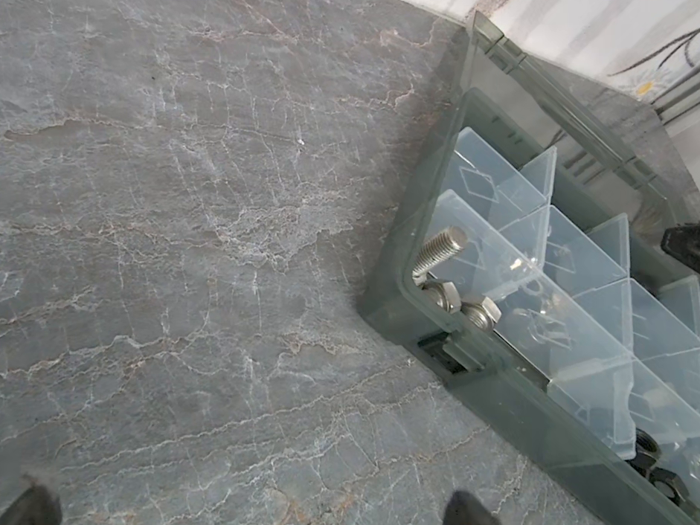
Farther one, pixel <446, 226> or pixel <485, 120>? Reply in plain English.

Pixel <485, 120>.

Farther one, pixel <608, 162> or pixel <567, 392>? Reply in plain English.

Pixel <608, 162>.

Farther one, pixel <612, 80> or pixel <207, 68>? Reply in plain English.

Pixel <612, 80>.

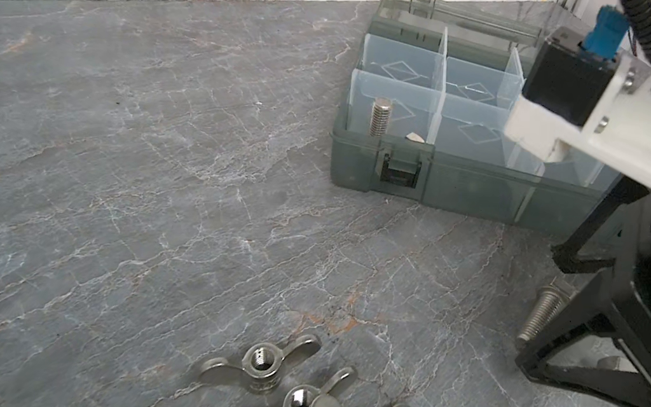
Farther one, pixel <282, 398> or pixel <575, 128>? Reply in plain English.

Pixel <282, 398>.

Farther one, pixel <58, 61> or pixel <172, 213>? Reply in plain English.

Pixel <58, 61>.

Farther one, pixel <198, 91> or pixel <289, 289>? Reply in plain English.

Pixel <198, 91>.

